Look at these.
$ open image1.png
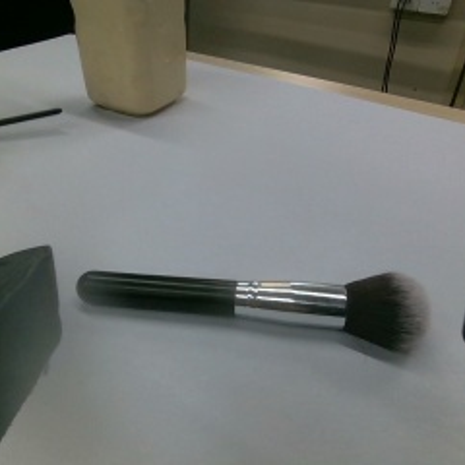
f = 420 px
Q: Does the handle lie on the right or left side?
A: Left
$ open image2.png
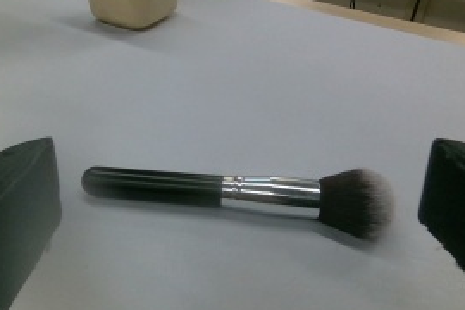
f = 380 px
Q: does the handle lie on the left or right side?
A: Left
